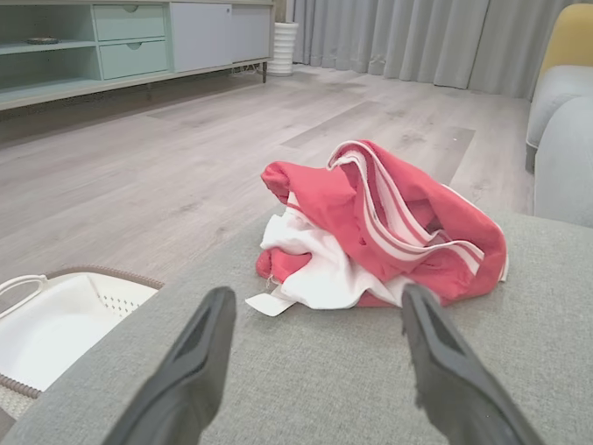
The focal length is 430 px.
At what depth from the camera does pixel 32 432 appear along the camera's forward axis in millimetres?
234

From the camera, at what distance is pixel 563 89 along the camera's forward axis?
5.518 feet

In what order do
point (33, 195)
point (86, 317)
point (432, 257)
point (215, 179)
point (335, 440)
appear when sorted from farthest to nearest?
point (215, 179) → point (33, 195) → point (86, 317) → point (432, 257) → point (335, 440)

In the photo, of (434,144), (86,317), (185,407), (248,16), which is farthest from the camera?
(248,16)

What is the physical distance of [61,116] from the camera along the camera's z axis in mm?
2052

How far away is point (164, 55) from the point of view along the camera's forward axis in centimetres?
220.5

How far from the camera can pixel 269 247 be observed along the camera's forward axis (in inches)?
12.79

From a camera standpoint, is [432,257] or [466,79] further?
[466,79]

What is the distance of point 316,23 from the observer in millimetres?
3997

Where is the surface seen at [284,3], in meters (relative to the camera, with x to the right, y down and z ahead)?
(-0.090, -1.669, 3.419)

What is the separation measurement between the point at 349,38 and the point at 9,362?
388.9cm

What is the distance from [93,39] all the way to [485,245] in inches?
77.83

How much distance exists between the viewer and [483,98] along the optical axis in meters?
3.290

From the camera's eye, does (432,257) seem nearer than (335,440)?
No

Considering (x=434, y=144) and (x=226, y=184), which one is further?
(x=434, y=144)

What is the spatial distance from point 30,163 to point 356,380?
1.628 m

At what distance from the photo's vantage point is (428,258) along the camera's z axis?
29.7 cm

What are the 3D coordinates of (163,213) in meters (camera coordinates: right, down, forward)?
(-0.378, -0.024, 1.242)

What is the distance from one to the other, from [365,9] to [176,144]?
8.841 feet

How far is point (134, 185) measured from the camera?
140.2 centimetres

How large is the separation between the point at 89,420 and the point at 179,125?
6.320 feet

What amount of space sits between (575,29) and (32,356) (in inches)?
118.20

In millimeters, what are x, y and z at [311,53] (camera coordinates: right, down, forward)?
(142, -1563, 4122)
